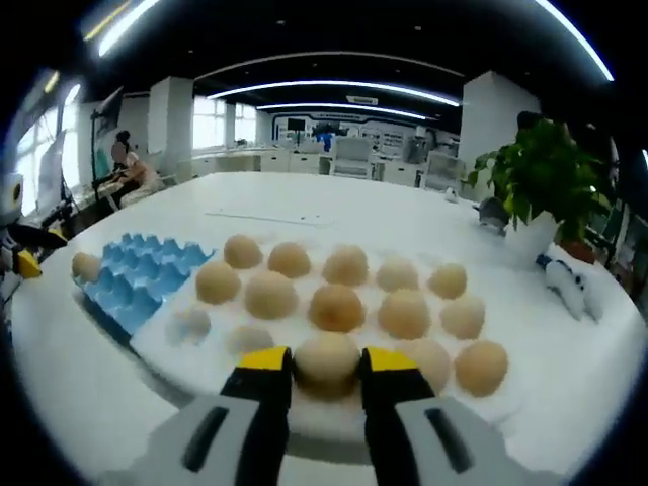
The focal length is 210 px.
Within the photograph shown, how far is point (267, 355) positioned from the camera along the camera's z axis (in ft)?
0.297

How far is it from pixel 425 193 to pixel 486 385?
858 millimetres

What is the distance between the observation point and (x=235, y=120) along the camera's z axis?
5018 mm

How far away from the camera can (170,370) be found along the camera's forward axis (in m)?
0.095

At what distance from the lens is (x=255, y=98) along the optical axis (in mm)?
4970

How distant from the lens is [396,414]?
49 millimetres

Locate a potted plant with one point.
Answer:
(547, 177)

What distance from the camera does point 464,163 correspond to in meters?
2.066

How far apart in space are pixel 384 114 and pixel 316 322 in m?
7.247

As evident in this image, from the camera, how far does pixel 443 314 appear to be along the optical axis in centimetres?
14.3

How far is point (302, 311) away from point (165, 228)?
38.1 cm

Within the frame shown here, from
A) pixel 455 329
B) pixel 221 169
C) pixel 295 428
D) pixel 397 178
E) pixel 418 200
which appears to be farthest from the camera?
pixel 221 169

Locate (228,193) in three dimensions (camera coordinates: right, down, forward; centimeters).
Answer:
(-29.9, -17.2, 57.9)

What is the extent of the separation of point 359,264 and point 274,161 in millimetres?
2622

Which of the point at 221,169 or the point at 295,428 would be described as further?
the point at 221,169

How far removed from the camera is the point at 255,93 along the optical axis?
15.313 ft

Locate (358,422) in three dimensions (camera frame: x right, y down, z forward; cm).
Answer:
(1.7, 9.1, 8.4)

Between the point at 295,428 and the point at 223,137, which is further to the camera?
the point at 223,137
